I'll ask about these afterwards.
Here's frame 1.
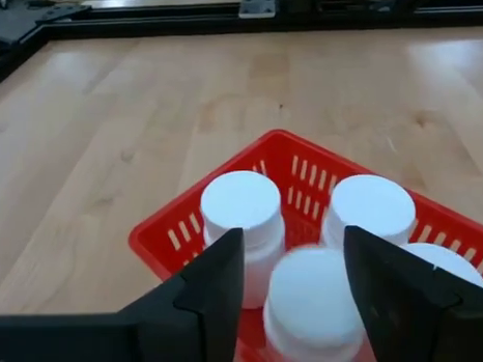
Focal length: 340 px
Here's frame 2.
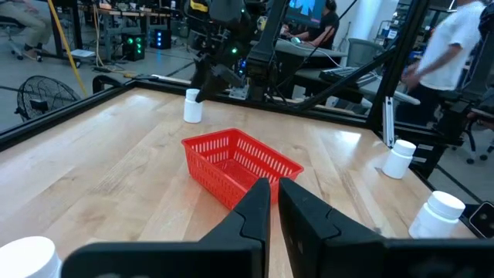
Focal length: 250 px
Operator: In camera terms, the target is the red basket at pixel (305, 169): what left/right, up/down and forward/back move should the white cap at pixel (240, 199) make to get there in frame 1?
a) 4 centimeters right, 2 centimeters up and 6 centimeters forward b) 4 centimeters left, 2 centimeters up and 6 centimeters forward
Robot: a) 4 centimeters right, 2 centimeters up and 6 centimeters forward
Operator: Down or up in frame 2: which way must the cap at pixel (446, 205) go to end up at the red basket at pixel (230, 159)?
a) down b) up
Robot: b) up
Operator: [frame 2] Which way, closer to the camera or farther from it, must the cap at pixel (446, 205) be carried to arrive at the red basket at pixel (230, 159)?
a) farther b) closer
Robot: a) farther
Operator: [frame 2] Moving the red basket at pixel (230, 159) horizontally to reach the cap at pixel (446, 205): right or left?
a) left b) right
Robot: b) right
